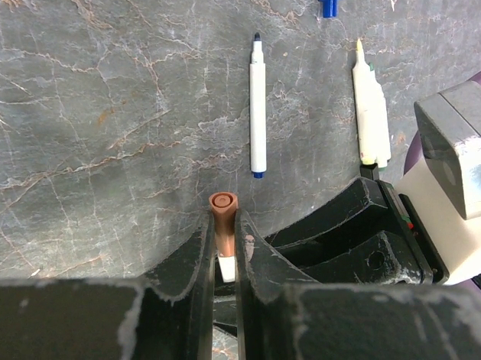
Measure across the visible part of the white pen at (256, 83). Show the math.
True size ≈ 8.7 cm
Edge pixels: (256, 33), (258, 178)
Size in the image = √((258 - 256)² + (178 - 33)²) = 145 px
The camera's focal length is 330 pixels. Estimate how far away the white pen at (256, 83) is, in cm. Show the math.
Distance from the camera = focal length · true size / size in the image = 330 · 8.7 / 145 = 19.8 cm
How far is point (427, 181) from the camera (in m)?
0.157
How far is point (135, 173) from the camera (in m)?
0.167
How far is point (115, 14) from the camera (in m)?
0.141
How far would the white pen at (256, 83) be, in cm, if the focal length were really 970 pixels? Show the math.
Distance from the camera = focal length · true size / size in the image = 970 · 8.7 / 145 = 58.2 cm
